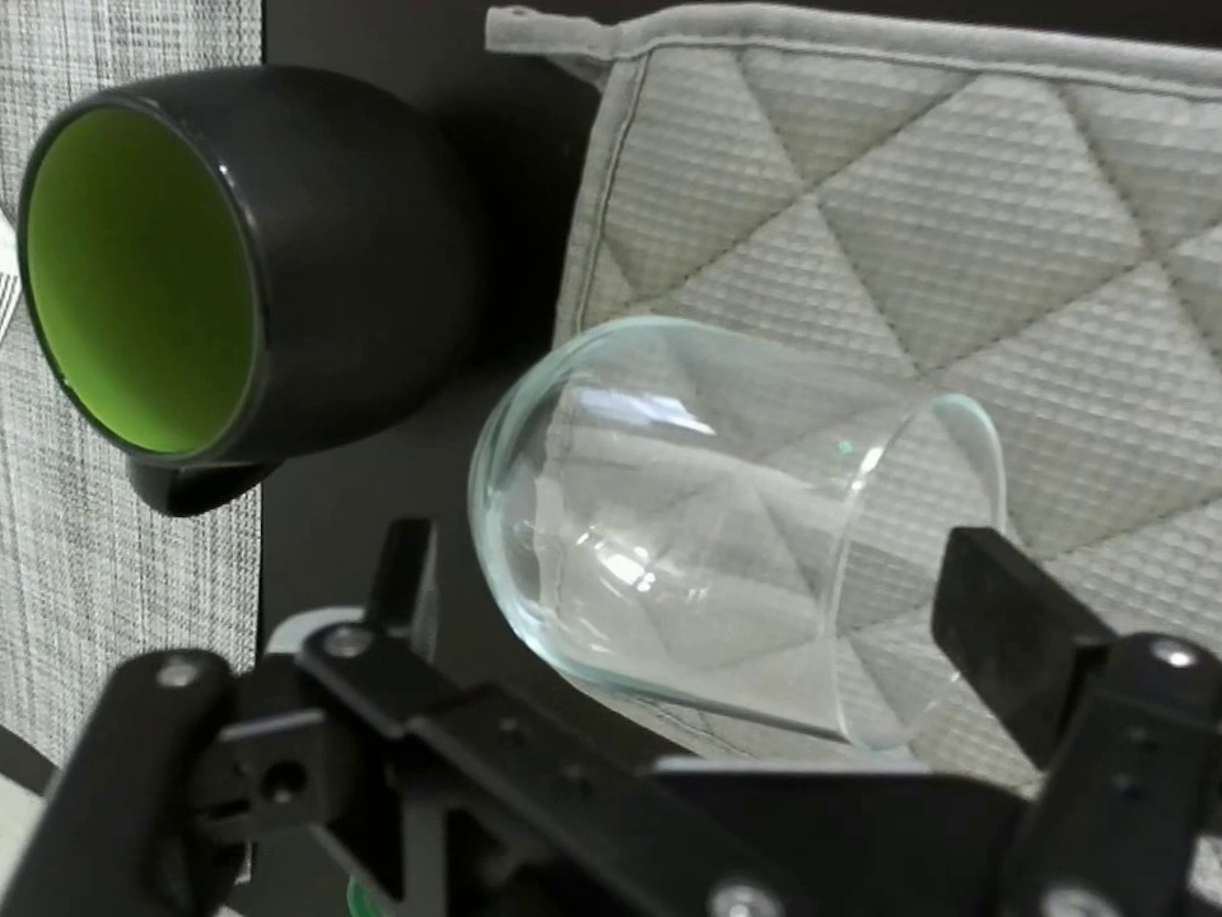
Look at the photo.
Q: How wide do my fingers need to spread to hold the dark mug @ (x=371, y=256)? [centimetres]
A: Just about 12.0 cm.
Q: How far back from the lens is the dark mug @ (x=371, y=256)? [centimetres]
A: Depth: 22.3 cm.
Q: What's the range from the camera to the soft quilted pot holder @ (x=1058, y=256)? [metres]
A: 0.208 m, roughly.
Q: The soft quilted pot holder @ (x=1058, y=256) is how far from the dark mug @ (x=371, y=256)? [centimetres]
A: Approximately 15.6 cm.
